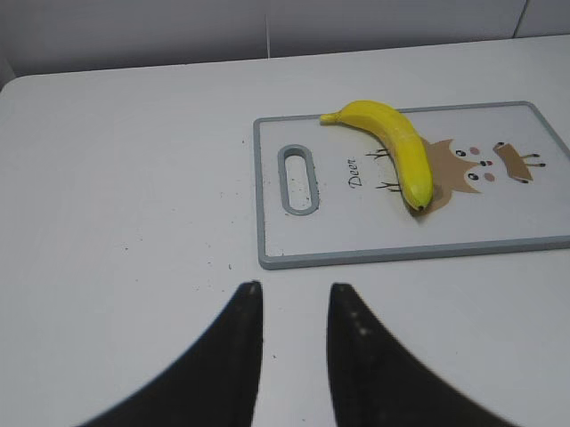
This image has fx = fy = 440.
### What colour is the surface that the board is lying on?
White

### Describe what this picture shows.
A yellow banana lies on a grey-edged cutting board with a brown animal design, on a white surface, with two dark gripper fingers at the bottom of the view.

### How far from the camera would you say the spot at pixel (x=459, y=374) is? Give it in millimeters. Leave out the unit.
346

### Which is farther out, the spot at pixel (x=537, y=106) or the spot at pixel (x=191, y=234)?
spot at pixel (x=537, y=106)

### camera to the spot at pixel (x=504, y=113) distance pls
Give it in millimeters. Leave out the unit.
557

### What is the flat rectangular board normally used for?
Cutting and preparing food

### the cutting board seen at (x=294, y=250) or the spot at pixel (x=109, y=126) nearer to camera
cutting board seen at (x=294, y=250)

